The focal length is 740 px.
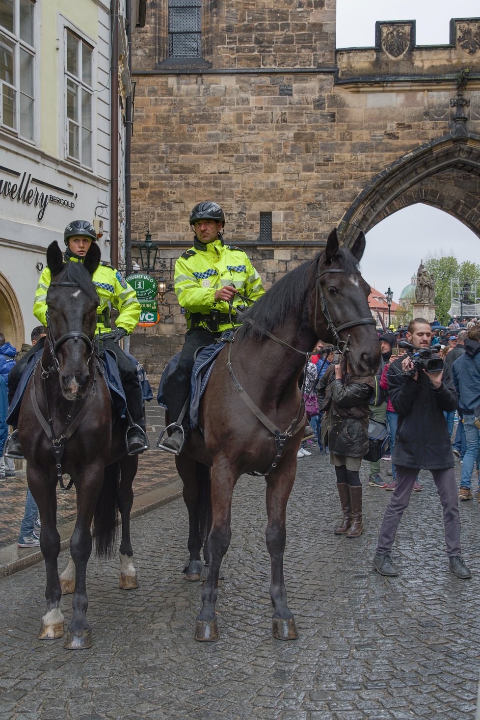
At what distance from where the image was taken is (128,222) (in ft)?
66.1

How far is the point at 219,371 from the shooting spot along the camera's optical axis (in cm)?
455

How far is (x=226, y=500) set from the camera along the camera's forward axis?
421cm

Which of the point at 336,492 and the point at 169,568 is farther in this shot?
the point at 336,492

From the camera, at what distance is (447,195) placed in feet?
89.7

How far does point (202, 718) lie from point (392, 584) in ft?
7.83

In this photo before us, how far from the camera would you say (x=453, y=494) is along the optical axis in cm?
559

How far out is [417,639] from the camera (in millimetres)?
4160

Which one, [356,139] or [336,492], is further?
[356,139]

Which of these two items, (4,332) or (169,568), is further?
(4,332)

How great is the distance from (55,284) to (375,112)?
65.3 feet

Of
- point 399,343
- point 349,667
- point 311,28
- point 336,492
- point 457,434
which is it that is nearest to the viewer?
point 349,667

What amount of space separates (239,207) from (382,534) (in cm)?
1752

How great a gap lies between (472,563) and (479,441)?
346 centimetres

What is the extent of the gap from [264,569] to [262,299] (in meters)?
2.23

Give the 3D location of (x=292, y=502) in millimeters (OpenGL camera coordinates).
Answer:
(597, -1611, -8406)

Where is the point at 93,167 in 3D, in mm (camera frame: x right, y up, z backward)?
(-2887, 3792, -14633)

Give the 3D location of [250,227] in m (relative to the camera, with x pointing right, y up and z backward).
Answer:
(0.30, 3.93, -22.00)

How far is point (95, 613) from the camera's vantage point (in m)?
4.59

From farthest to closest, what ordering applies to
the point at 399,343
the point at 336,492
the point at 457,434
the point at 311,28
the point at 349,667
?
1. the point at 311,28
2. the point at 457,434
3. the point at 336,492
4. the point at 399,343
5. the point at 349,667

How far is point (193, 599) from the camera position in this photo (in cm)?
484

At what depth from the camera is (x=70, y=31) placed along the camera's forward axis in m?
13.5

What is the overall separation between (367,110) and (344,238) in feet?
13.0
